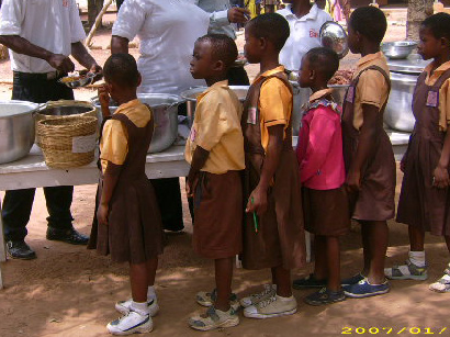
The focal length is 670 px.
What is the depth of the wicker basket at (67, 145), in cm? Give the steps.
Edge pixels: (36, 141), (97, 141)
Physical size ≈ 28.2 cm
Apparent size = 97 - 36 = 61 px
Depth = focal length × physical size / apparent size = 670 × 28.2 / 61 = 309.7 cm
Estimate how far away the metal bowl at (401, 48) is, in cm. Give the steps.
Edge pixels: (381, 50), (415, 48)
Physical size ≈ 20.7 cm
Apparent size = √((415 - 381)² + (50 - 48)²) = 34 px
Depth = focal length × physical size / apparent size = 670 × 20.7 / 34 = 407.9 cm
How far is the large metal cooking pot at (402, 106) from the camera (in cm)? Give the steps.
Edge pixels: (405, 73), (397, 131)
Physical size ≈ 30.9 cm
Apparent size = √((405 - 397)² + (131 - 73)²) = 59 px
Depth = focal length × physical size / apparent size = 670 × 30.9 / 59 = 350.9 cm
